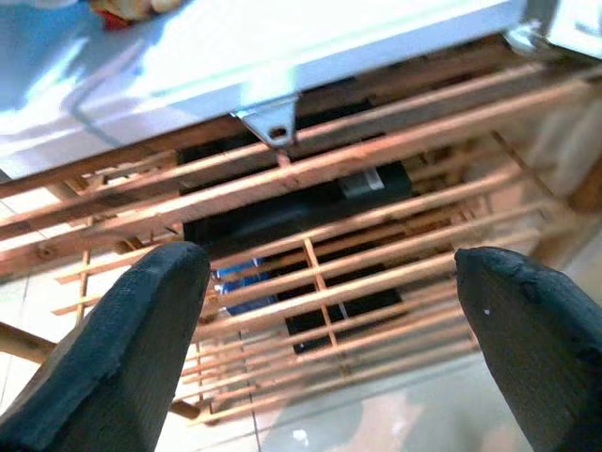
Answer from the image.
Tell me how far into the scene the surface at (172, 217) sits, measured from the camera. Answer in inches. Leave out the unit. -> 10.4
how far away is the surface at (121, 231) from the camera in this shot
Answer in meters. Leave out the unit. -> 0.261
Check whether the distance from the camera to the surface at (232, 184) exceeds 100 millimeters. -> Yes.
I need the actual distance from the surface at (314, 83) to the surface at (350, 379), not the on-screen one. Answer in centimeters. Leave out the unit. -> 66.1
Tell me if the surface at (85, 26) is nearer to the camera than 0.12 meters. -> No.
